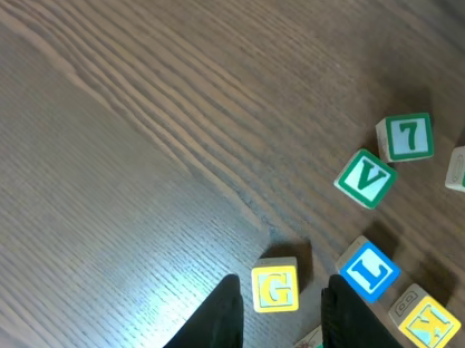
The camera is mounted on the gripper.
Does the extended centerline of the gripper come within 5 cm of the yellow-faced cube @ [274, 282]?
no

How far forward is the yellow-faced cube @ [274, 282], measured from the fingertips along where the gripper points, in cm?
around 11.4 cm

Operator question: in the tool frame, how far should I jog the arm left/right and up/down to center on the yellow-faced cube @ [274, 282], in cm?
left by 0.2 cm; down by 10.4 cm

